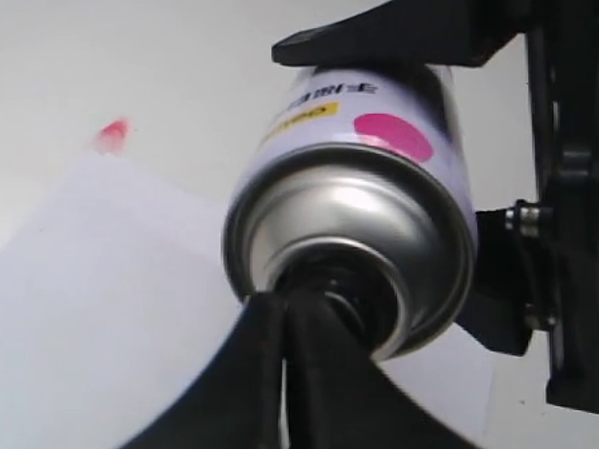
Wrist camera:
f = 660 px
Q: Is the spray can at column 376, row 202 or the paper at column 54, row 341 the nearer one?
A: spray can
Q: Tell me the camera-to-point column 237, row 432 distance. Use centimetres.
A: 7.2
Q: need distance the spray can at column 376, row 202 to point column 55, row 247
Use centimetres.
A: 19.2
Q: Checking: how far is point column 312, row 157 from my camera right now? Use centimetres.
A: 13.6
